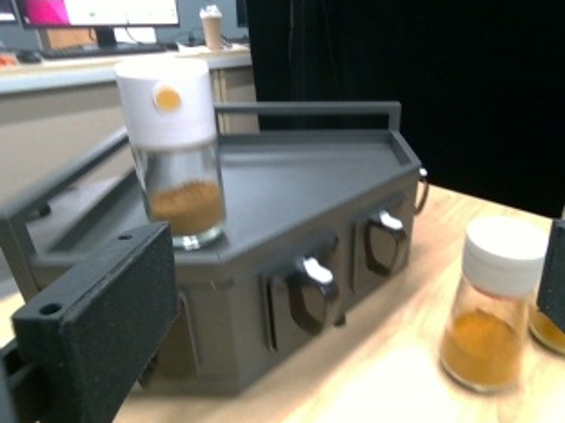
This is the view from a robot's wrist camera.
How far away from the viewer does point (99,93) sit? 145.7 centimeters
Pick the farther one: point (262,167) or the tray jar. point (262,167)
